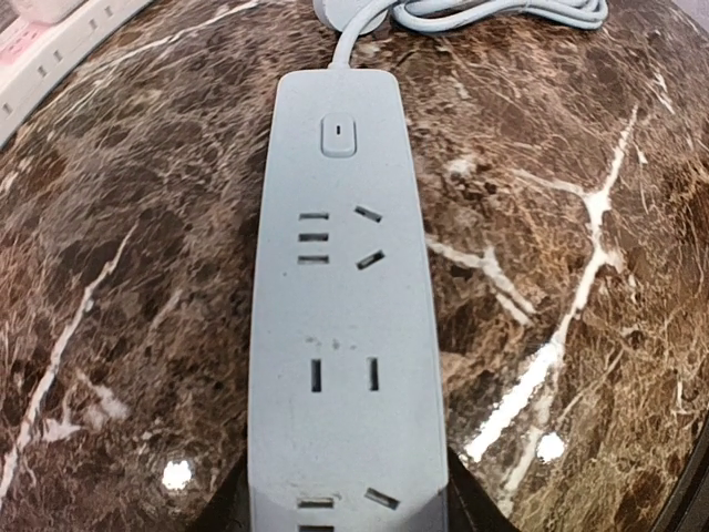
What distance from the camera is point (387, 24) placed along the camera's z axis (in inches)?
7.02

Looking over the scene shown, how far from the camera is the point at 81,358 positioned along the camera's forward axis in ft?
0.381

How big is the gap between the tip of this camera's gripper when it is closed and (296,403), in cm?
3.0

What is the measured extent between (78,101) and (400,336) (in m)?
0.205

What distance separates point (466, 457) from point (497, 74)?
176mm

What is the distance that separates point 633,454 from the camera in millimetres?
108

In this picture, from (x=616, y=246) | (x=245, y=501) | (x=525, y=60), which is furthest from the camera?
(x=525, y=60)

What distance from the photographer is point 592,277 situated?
0.132 meters

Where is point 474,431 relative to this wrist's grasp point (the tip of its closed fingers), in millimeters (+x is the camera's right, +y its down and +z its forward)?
(40, 0, 21)

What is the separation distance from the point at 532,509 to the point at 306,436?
0.092 meters

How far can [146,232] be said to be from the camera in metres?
0.133

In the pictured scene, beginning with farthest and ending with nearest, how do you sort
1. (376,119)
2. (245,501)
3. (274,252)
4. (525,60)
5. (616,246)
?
1. (525,60)
2. (616,246)
3. (376,119)
4. (274,252)
5. (245,501)

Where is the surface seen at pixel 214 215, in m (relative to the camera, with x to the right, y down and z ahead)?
(-0.049, -0.019, 0.136)

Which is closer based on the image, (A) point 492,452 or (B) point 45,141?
(A) point 492,452

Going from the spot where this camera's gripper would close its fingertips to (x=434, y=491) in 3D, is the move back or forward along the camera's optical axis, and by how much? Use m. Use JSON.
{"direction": "back", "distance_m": 0.021}

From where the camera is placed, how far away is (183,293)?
12.6cm

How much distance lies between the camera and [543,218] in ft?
0.460

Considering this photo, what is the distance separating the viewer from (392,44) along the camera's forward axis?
172 mm

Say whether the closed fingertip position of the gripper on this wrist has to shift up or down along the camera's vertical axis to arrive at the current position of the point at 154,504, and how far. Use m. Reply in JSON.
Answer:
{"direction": "down", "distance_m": 0.027}

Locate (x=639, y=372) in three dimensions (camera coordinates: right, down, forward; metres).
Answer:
(0.120, 0.043, 0.119)

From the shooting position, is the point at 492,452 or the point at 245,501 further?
the point at 492,452

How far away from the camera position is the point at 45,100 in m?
0.160

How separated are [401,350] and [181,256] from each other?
0.089 m

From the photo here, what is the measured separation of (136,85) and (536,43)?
22.7cm

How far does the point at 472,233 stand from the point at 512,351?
1.81 inches

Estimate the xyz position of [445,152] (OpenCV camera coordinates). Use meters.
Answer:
(0.042, -0.047, 0.149)

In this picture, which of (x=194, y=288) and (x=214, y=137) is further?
(x=214, y=137)
